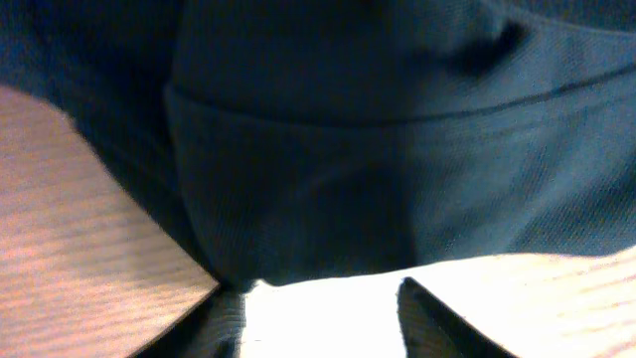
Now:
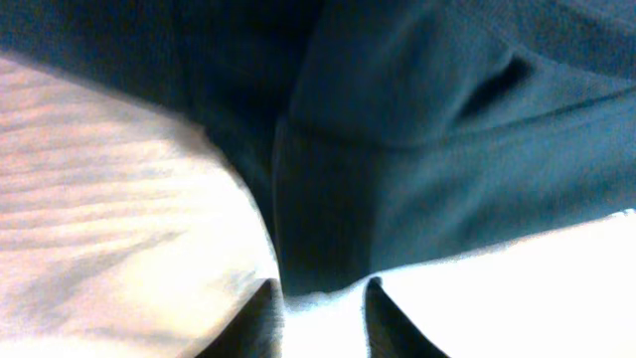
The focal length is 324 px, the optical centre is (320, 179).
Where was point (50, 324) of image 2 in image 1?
out of view
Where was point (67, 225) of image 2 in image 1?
out of view
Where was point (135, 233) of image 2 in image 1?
out of view
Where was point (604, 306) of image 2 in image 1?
out of view
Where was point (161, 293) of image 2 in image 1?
out of view
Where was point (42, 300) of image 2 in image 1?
out of view
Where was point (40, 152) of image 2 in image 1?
out of view
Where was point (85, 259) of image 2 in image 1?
out of view
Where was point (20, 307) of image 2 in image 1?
out of view
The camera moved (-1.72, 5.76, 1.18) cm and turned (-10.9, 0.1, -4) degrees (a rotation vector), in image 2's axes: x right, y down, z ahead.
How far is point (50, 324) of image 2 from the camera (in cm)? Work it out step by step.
Match in image 1: out of view, so can't triangulate
Depth: about 14.3 cm
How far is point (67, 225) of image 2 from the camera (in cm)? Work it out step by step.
Match in image 1: out of view, so can't triangulate
Depth: about 12.0 cm
